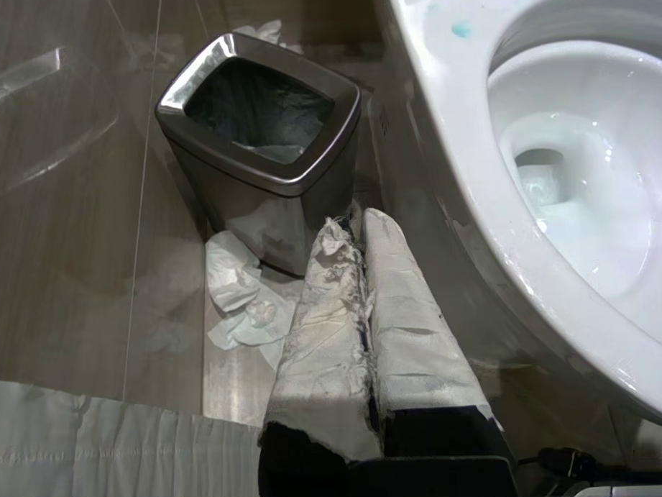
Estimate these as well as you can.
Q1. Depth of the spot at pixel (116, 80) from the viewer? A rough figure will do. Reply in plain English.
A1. The spot at pixel (116, 80) is at a depth of 503 millimetres.

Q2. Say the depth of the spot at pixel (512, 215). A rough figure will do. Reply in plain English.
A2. The picture puts the spot at pixel (512, 215) at a depth of 383 millimetres.

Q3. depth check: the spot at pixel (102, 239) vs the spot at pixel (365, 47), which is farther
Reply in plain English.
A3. Comparing the spot at pixel (102, 239) with the spot at pixel (365, 47), the object at greater depth is the spot at pixel (365, 47).

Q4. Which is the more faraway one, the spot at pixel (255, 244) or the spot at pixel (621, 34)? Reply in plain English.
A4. Out of the spot at pixel (255, 244) and the spot at pixel (621, 34), the one further from the camera is the spot at pixel (255, 244).

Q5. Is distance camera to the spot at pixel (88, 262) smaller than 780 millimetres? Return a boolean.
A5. true

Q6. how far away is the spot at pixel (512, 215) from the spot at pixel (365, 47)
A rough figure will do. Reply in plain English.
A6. The estimated distance from the spot at pixel (512, 215) to the spot at pixel (365, 47) is 787 millimetres.

